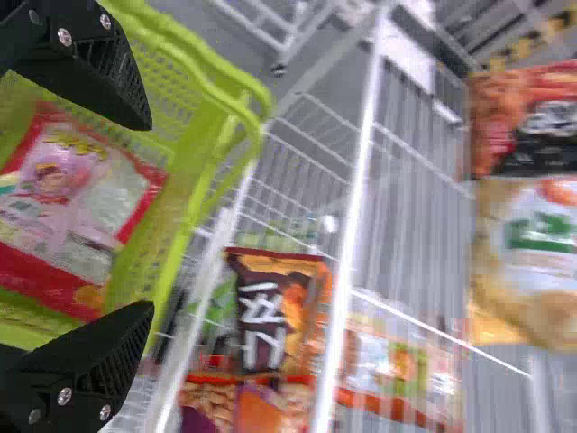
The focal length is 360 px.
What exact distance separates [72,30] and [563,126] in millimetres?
424

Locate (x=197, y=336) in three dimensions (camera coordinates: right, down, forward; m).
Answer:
(-0.120, 0.154, 0.448)

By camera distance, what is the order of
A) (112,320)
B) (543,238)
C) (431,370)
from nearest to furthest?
(112,320) < (543,238) < (431,370)

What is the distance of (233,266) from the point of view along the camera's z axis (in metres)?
0.447

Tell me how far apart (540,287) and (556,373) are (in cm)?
11.1

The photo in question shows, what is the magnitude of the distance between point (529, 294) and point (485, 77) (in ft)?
0.929

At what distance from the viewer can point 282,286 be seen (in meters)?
0.449

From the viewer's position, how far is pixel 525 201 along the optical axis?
1.105 ft

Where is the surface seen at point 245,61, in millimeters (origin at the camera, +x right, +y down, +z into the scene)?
(-205, -670, 1550)

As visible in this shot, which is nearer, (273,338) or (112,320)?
(112,320)

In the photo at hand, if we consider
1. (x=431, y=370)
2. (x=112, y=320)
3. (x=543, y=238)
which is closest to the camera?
(x=112, y=320)

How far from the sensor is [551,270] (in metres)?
0.292

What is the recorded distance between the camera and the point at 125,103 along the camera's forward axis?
0.131 metres

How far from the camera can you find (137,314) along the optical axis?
15.5 centimetres

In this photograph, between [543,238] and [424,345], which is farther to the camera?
[424,345]

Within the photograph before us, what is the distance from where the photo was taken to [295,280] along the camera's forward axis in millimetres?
464

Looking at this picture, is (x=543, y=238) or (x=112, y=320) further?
(x=543, y=238)

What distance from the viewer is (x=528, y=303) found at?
0.958 ft

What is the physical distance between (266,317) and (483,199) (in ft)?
0.916

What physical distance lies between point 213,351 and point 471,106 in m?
0.448

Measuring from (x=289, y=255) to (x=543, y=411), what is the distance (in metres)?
0.316

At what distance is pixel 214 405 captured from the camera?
371 mm

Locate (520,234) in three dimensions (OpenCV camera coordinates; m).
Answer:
(0.208, 0.019, 0.322)
